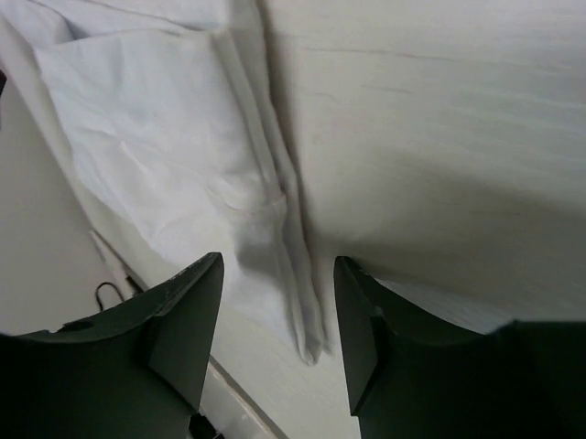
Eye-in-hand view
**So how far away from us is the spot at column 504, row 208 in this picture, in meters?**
0.089 m

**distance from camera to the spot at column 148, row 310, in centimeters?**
8.8 cm

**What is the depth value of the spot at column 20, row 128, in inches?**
25.6 in

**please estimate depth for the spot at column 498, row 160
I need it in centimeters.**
8.5 cm

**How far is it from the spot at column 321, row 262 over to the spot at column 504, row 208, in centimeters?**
8.6 cm

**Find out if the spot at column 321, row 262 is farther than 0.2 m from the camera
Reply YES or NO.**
NO

